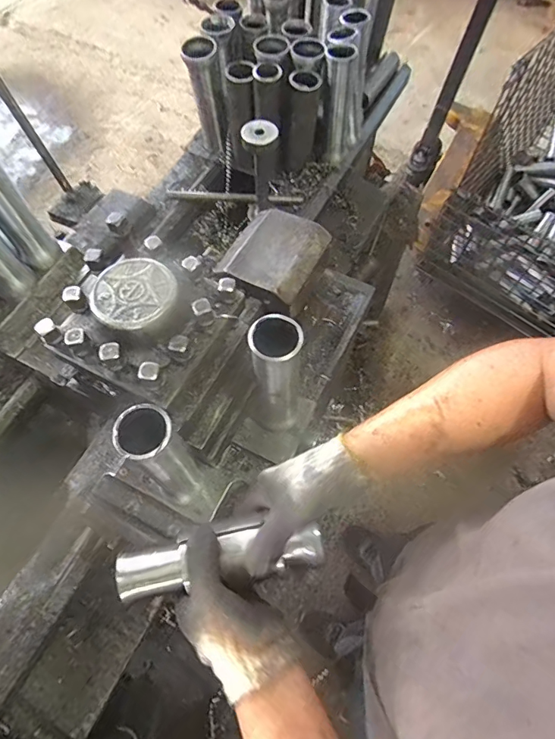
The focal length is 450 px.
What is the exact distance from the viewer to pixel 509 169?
1619 mm

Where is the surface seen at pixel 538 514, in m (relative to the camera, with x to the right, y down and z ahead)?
(0.163, 0.091, 0.279)

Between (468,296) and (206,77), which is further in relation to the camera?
(468,296)

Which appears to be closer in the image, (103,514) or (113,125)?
(103,514)

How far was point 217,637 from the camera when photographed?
34.9cm

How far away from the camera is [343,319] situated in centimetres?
67.2

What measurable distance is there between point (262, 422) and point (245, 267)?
0.204 m

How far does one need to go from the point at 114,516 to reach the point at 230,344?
0.828ft

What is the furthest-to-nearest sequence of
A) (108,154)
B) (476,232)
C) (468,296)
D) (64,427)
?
(108,154) > (468,296) > (476,232) > (64,427)

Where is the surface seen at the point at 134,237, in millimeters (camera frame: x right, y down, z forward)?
(-247, -228, 771)

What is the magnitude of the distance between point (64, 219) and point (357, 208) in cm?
55.7

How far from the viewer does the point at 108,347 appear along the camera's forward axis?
39.8cm

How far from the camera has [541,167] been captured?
1.645 m

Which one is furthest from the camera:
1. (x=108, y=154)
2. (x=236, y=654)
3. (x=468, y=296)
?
(x=108, y=154)

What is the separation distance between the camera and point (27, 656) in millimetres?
498

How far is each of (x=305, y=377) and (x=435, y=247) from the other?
1120 mm

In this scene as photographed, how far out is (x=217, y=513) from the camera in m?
0.544

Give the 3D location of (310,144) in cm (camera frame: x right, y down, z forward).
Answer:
(5.9, -40.6, 80.4)

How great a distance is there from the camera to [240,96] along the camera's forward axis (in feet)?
2.457

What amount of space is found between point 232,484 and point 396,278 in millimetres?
1365

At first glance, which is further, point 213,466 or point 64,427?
point 64,427

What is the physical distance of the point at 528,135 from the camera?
1580 millimetres

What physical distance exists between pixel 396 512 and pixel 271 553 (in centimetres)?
108.9
